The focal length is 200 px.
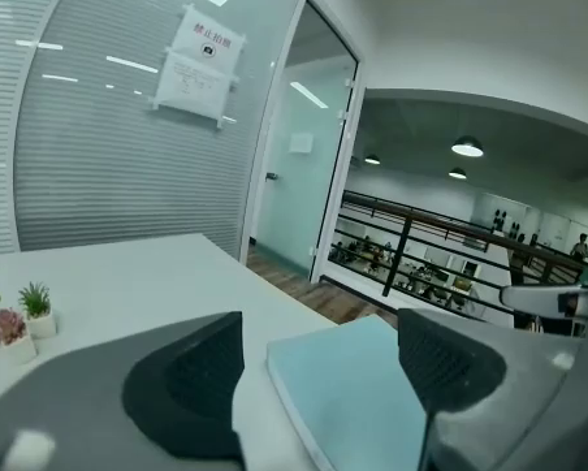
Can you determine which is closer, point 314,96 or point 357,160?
point 314,96

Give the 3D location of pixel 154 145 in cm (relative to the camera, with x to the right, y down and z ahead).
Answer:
(-58.1, -35.1, 68.2)

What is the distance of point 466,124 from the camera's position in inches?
107.39

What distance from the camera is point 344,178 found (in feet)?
5.757

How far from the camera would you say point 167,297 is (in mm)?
407

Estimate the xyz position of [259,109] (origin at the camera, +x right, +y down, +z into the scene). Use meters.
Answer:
(-0.205, -0.676, 0.949)

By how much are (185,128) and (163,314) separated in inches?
29.70

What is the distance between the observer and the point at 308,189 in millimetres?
1892

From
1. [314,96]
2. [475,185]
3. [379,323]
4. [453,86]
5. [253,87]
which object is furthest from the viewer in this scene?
[475,185]

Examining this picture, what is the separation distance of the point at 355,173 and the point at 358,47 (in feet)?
15.995

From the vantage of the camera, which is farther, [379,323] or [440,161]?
[440,161]

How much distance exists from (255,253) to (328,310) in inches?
47.10

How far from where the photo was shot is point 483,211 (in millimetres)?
4502

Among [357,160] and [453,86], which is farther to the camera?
[357,160]

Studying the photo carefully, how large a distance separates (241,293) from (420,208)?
20.700ft

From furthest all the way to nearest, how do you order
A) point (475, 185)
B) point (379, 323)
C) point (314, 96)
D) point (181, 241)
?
1. point (475, 185)
2. point (314, 96)
3. point (181, 241)
4. point (379, 323)

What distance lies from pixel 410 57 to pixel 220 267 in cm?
228.7

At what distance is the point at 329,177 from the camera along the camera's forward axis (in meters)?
1.733

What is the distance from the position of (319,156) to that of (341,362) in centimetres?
178.5

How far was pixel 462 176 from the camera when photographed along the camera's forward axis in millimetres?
3926

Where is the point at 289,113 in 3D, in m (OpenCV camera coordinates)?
(-0.080, -1.330, 1.930)

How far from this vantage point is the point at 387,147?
4.958 m

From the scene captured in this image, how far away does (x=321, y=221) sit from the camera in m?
1.842
